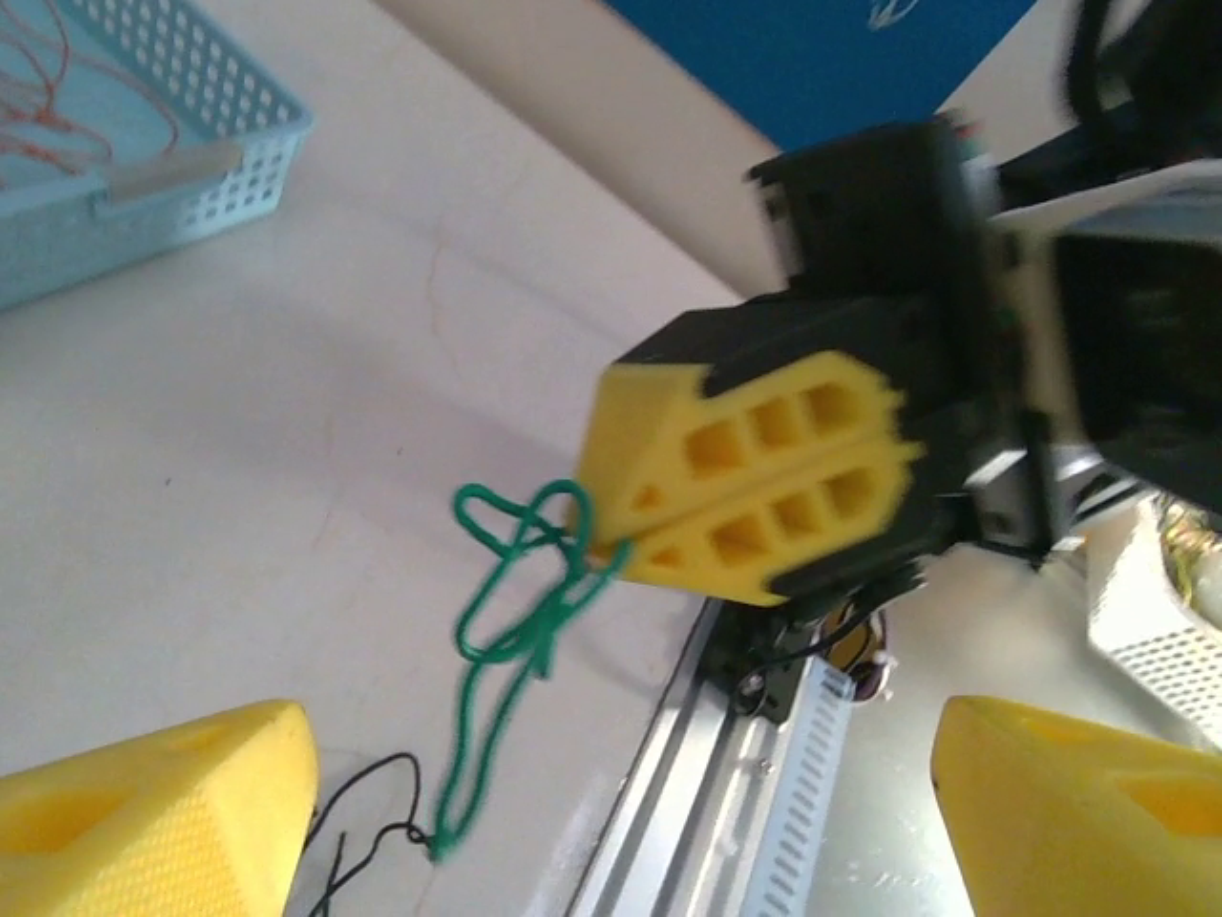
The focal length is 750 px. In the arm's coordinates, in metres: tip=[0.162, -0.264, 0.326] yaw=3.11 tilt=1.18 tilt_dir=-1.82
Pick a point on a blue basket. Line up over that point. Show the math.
Blue basket: at (69, 228)
Going straight down, the gripper lands: below the image
Error right in the image ≈ -0.188 m
Error up in the image ≈ 0.295 m
Image right, in the arm's axes = (cos(yaw), sin(yaw)) = (cos(3.11), sin(3.11)) = (-1.000, 0.032)
Image up, in the arm's axes = (-sin(yaw), cos(yaw)) = (-0.032, -1.000)
Move = error right × image right + error up × image up = -0.188 × (-1.000, 0.032) + 0.295 × (-0.032, -1.000) = (0.179, -0.301) m
Goal = tip + move = (0.162, -0.264) + (0.179, -0.301) = (0.341, -0.565) m
Length of the move = √(0.179² + (-0.301)²) = 0.350 m
Already lined up (within 0.02 m)? 0.350 ≥ 0.02, so no
